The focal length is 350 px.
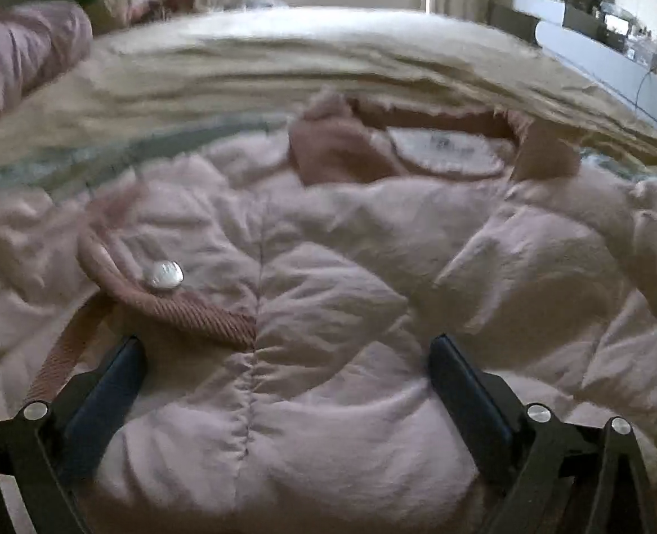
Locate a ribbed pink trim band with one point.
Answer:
(184, 308)

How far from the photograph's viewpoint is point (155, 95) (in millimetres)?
382

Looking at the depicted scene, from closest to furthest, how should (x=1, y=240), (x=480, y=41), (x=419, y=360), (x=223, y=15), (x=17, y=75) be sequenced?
(x=419, y=360) < (x=1, y=240) < (x=17, y=75) < (x=480, y=41) < (x=223, y=15)

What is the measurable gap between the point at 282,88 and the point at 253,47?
260mm

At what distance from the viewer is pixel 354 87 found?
1.221 feet

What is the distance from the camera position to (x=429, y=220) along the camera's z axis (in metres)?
0.137

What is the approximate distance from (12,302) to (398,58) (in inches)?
22.45

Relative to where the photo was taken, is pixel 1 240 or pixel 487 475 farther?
pixel 1 240

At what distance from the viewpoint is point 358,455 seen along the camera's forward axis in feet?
0.263

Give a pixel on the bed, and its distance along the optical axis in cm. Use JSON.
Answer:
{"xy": [285, 49], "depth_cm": 50.8}

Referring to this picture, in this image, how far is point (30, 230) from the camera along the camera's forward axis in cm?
14.8

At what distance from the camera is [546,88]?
18.34 inches

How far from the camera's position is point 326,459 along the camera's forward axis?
79mm

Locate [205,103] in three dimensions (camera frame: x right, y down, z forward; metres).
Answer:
(-0.137, -0.187, 0.346)

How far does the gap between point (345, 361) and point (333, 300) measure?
22 mm

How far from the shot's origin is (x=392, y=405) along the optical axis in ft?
0.307

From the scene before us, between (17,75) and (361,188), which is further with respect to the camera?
(17,75)

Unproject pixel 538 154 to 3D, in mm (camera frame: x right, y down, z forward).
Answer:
(117, -58, 157)

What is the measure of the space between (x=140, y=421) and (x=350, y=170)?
0.528ft
